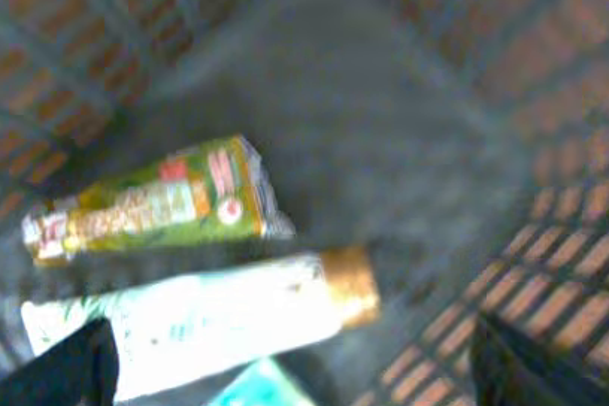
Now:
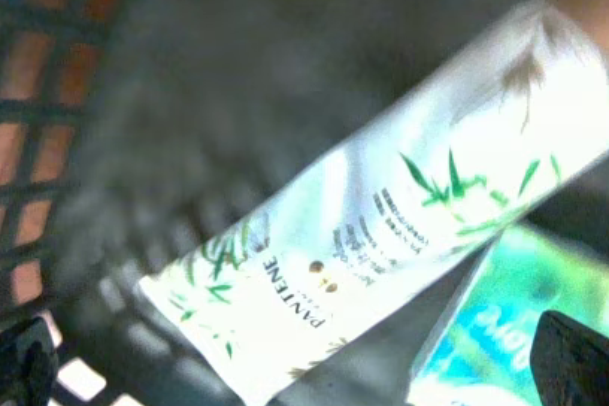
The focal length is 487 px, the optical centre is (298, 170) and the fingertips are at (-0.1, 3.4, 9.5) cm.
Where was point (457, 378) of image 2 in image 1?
out of view
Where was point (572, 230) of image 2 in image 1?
[296, 370]
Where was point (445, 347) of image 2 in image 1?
out of view
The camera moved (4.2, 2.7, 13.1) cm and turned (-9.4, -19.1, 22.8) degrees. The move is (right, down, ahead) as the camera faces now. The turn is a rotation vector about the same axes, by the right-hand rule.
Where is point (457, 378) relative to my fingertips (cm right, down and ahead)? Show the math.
In image 1: out of view, so can't triangulate
Depth by eye: about 16.0 cm
Right of the camera = (x - centre x) * depth / focal length = (457 - 298) * 16.0 / 487 = 5.2 cm
Down from the camera = (y - centre y) * depth / focal length = (378 - 170) * 16.0 / 487 = 6.8 cm
From the fingertips = (right, down, depth) - fingertips = (5.2, 6.8, 16.0) - (-0.1, 3.4, 9.5) = (5.3, 3.4, 6.5) cm
Would closing now pinch that exact spot? no
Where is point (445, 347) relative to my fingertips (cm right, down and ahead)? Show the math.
In image 1: out of view, so can't triangulate
Depth by eye: about 16.0 cm
Right of the camera = (x - centre x) * depth / focal length = (445 - 298) * 16.0 / 487 = 4.8 cm
Down from the camera = (y - centre y) * depth / focal length = (347 - 170) * 16.0 / 487 = 5.8 cm
From the fingertips = (right, down, depth) - fingertips = (4.8, 5.8, 16.0) - (-0.1, 3.4, 9.5) = (4.9, 2.4, 6.5) cm
Would closing now pinch that exact spot? no
